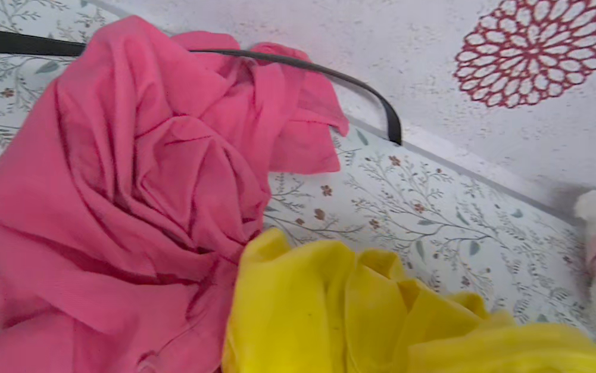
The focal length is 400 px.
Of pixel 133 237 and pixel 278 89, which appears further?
pixel 278 89

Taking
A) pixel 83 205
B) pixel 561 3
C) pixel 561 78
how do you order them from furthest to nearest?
pixel 561 78, pixel 561 3, pixel 83 205

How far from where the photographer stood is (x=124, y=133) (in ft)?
1.093

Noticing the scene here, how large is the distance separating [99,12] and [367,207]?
1.437ft

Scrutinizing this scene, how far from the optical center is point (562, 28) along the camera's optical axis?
0.573 metres

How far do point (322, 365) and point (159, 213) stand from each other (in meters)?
0.187

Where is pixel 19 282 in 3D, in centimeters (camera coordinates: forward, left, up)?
(26.8, 21.5, -6.9)

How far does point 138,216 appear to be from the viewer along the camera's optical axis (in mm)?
341

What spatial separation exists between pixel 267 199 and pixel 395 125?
26.6cm

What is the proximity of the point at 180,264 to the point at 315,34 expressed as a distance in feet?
1.268

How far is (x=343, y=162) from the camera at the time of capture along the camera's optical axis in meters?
0.584

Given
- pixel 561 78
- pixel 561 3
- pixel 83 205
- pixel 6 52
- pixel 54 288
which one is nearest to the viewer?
pixel 54 288

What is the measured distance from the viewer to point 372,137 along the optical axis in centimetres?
63.7

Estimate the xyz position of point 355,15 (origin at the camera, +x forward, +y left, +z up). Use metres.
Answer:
(0.576, -0.067, 0.208)

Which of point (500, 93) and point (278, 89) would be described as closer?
point (278, 89)

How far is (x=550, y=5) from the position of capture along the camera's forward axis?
556mm

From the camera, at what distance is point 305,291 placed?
11.98 inches

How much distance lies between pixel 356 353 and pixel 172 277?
16.5 cm

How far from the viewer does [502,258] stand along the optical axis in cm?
62.6

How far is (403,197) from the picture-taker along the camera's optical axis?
600 mm

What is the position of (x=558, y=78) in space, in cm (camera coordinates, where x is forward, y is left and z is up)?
(62.0, -32.3, 12.5)

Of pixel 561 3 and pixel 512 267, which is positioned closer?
pixel 561 3

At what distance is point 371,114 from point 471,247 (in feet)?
0.751
